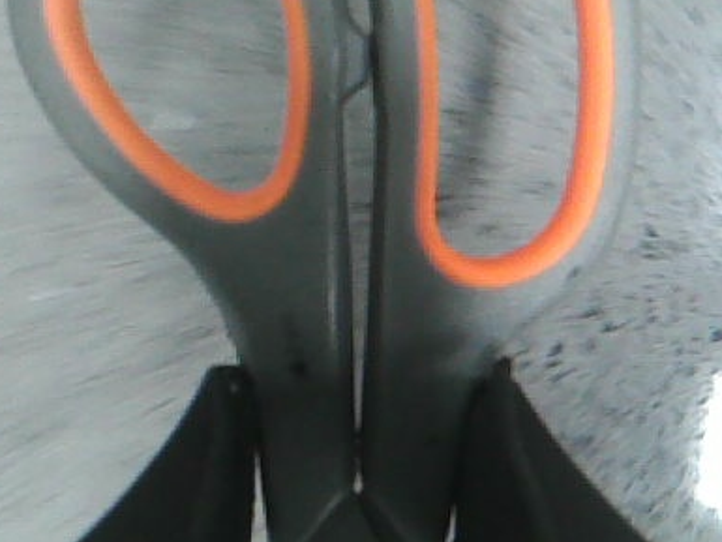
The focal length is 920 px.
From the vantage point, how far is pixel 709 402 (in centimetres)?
20.9

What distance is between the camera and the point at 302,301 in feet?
0.37

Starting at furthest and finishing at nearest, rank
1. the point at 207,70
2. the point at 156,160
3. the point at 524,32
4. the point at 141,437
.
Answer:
1. the point at 141,437
2. the point at 207,70
3. the point at 524,32
4. the point at 156,160

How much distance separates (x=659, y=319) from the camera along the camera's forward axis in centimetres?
20.9

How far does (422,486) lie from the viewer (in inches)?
4.71

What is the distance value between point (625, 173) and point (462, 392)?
3.5 centimetres

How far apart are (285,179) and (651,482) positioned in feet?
0.46

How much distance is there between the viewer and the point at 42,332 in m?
0.25

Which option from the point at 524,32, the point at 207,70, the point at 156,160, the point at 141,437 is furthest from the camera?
the point at 141,437

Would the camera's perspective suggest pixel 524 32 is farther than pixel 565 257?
Yes

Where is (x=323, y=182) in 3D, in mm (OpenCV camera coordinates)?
(-5, -11, 112)

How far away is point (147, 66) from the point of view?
22.7 cm

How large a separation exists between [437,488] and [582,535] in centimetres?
4.0

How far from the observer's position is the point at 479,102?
209mm

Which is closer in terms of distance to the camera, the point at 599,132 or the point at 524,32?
the point at 599,132

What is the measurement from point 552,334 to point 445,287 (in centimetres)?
10.7

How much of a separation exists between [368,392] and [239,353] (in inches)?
0.67

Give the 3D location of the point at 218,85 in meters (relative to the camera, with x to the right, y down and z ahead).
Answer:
(-0.035, -0.046, 0.224)

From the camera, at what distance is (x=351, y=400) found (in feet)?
0.39

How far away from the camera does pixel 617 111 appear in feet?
0.38

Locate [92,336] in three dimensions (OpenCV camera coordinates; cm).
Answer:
(-7.0, 1.7, 24.4)

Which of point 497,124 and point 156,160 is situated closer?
point 156,160

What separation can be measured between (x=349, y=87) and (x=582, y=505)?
0.05 m
